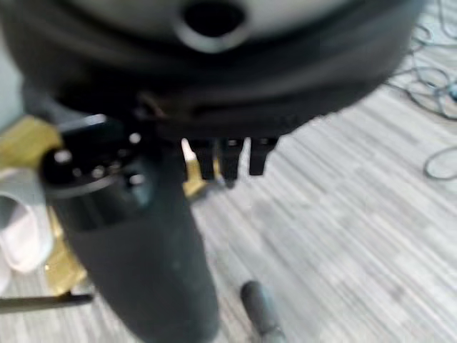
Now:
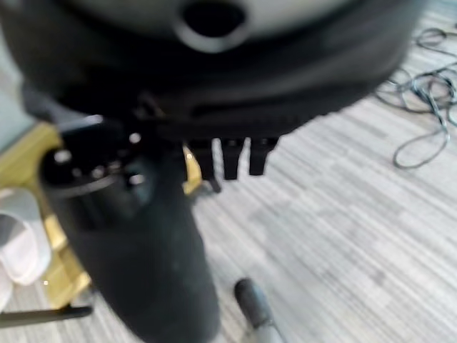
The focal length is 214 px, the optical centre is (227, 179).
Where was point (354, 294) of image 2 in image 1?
[370, 308]
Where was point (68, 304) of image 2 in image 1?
[69, 292]
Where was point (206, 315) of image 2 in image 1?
on the gripper
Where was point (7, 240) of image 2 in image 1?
[7, 223]
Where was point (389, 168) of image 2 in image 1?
[419, 177]
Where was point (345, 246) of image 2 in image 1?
[364, 257]
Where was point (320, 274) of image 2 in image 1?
[334, 285]
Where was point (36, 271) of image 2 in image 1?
[35, 259]
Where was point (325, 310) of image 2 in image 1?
[337, 323]
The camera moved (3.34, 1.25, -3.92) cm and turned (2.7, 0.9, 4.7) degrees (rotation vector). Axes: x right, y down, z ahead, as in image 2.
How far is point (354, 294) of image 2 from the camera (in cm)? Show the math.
Same point in image 1: (370, 308)
Lens distortion: small
Corrected for the turn = (370, 308) rotated by (-2.7, -0.9, -4.7) degrees = (380, 308)
Shift in x = 380 - 354 = 26 px
Pixels from centre = 380 - 227 = 153 px
Depth = (focal length * move right - pixels from centre * move ahead) / shift = (214 * 3.34 - 153 * (-3.92)) / 26 = (714.76 - (-599.76)) / 26 = 1314.52 / 26 = 50.6 cm
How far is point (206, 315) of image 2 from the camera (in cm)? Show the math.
Same point in image 1: it moves with the camera, so can't triangulate
Estimated depth ~ 10.3 cm
